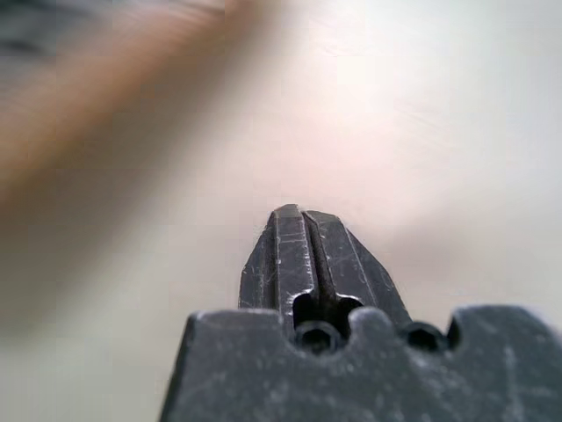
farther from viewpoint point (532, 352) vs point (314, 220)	Point (314, 220).
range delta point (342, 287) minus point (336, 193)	-5.4 cm.
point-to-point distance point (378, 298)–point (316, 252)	1.6 cm.
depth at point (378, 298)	6.1 cm.
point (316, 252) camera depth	7.3 cm.
